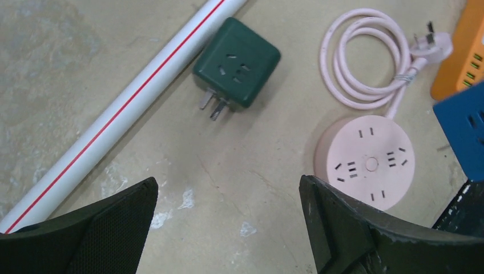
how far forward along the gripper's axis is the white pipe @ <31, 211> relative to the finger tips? 0.8 cm.
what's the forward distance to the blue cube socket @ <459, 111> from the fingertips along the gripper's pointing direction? 4.2 cm.
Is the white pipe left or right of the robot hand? Left.
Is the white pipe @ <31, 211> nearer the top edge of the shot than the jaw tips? No.
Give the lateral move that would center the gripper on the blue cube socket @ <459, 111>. Right 15.2 cm.
